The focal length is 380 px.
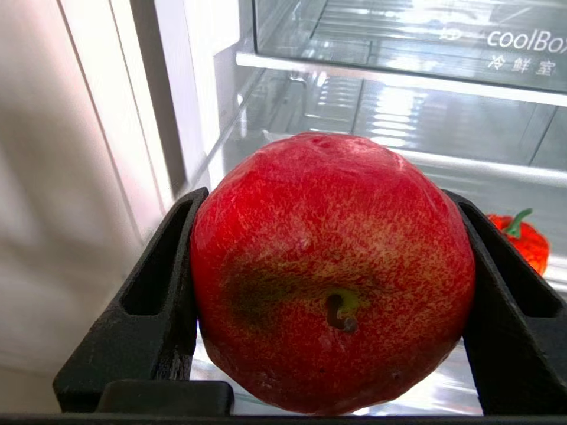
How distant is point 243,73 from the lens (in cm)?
38.8

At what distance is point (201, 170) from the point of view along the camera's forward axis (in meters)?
0.452

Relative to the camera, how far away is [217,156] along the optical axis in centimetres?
44.3

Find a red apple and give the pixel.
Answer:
[332, 272]

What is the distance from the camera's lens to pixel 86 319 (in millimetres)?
807
